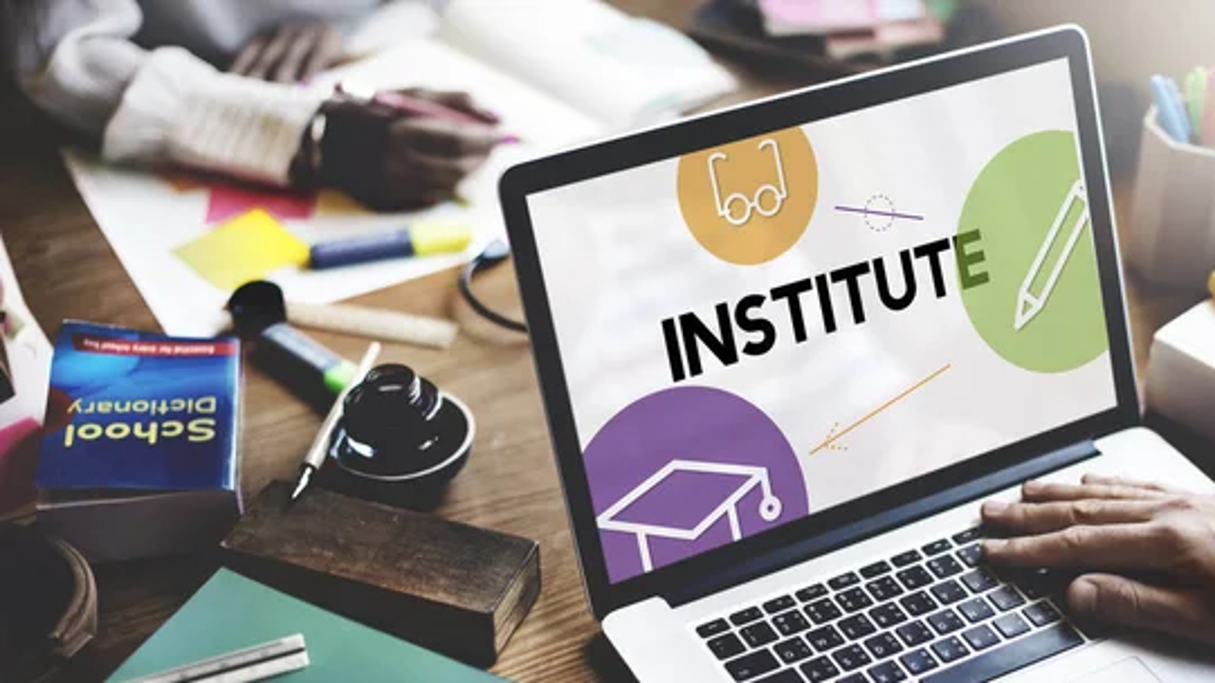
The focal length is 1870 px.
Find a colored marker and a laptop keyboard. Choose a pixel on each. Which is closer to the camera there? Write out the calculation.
Colored marker: at (391, 243), depth ≈ 128.7 cm
Laptop keyboard: at (892, 632), depth ≈ 98.0 cm
Depths: 98.0 < 128.7
Answer: laptop keyboard
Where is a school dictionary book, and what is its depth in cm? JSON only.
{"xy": [140, 443], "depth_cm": 104.3}
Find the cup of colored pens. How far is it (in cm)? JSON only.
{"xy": [1200, 176], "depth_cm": 120.3}
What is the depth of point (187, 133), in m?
1.371
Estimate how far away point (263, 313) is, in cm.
121.2
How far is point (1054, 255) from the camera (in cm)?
106.7
